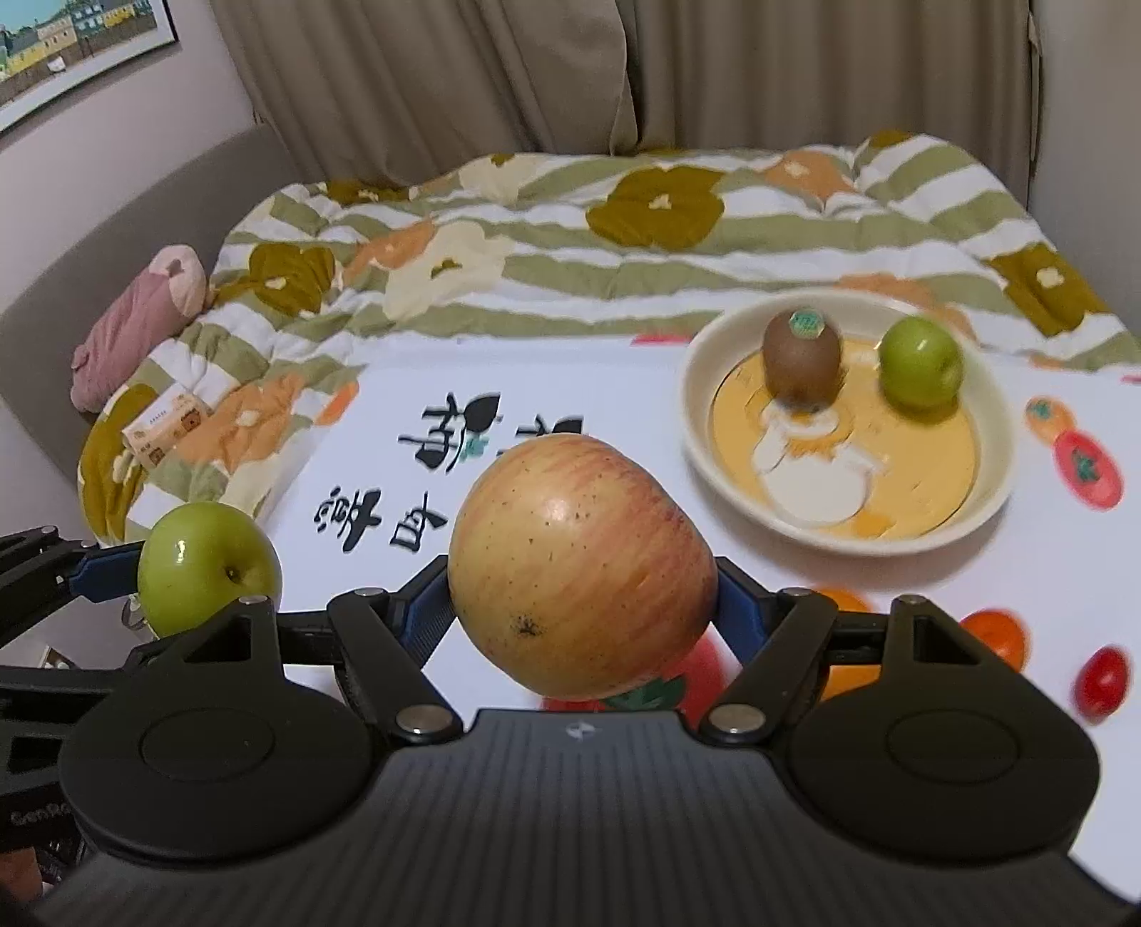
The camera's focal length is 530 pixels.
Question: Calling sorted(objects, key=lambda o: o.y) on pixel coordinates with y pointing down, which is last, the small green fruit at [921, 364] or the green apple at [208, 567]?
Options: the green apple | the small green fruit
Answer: the green apple

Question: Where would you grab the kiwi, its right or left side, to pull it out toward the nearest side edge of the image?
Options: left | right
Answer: right

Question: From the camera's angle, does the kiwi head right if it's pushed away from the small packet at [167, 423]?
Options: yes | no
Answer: yes

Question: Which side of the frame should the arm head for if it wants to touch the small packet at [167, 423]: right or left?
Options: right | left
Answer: left

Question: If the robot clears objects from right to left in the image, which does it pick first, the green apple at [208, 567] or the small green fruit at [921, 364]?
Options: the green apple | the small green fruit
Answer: the small green fruit

